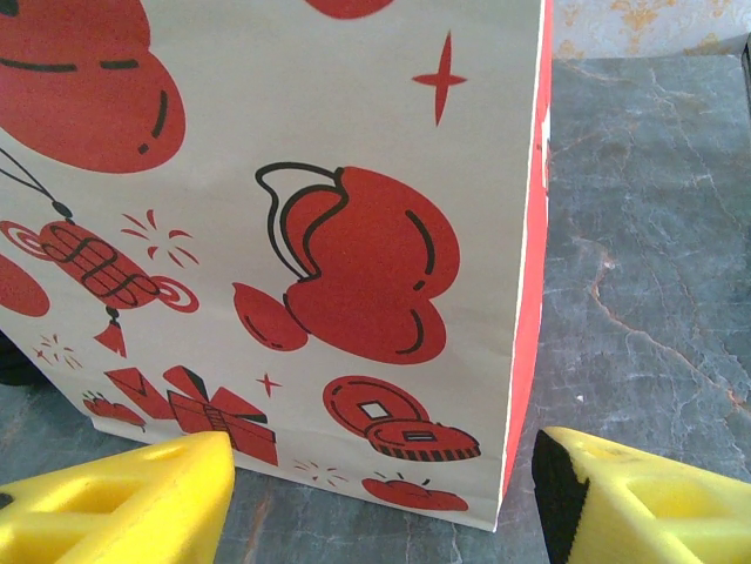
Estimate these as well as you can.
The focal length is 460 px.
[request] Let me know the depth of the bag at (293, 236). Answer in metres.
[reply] Around 0.095m
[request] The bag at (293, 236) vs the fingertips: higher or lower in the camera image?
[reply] Higher
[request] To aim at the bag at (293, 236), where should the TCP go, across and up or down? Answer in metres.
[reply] 0.017m left; 0.039m up
